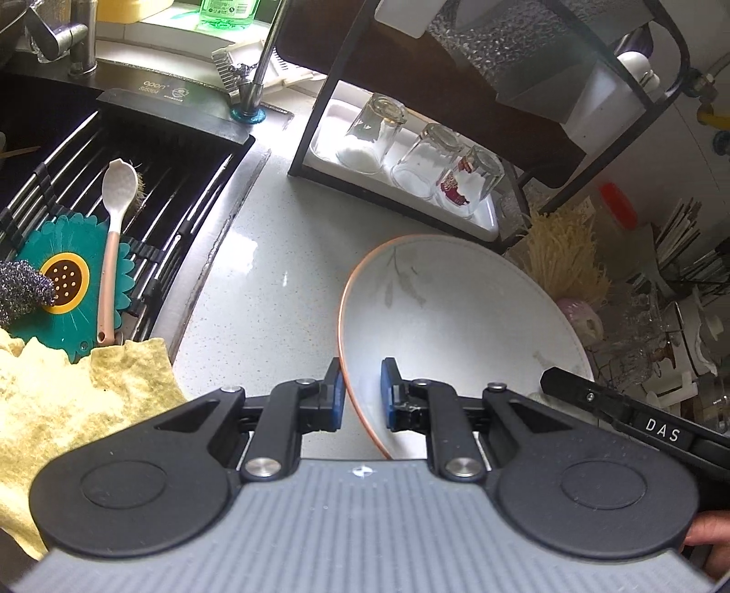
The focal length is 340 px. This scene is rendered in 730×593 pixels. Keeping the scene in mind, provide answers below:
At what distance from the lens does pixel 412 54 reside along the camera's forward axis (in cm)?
29.0

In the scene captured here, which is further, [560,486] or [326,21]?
[326,21]

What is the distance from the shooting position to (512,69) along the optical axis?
0.24 meters

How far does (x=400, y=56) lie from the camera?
0.968 feet

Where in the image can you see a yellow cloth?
(68,402)

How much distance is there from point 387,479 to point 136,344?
0.753 feet

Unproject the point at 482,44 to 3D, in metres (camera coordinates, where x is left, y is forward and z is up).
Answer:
(-0.100, 0.223, 0.205)

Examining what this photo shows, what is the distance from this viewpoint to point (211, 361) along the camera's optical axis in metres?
0.23

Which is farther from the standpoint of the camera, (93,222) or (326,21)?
(93,222)

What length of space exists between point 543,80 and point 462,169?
0.17 metres

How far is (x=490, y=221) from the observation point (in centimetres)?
43.9

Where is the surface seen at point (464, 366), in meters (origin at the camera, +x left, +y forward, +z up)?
(-0.060, 0.197, -0.049)

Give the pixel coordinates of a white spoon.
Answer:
(111, 228)

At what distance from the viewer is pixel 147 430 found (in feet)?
0.21

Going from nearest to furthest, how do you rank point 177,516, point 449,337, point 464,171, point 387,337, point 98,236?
point 177,516 < point 387,337 < point 449,337 < point 98,236 < point 464,171

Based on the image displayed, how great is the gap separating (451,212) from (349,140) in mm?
153

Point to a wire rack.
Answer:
[150,215]

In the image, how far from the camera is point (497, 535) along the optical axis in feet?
0.13

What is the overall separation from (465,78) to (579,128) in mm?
132

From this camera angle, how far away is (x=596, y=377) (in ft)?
1.40
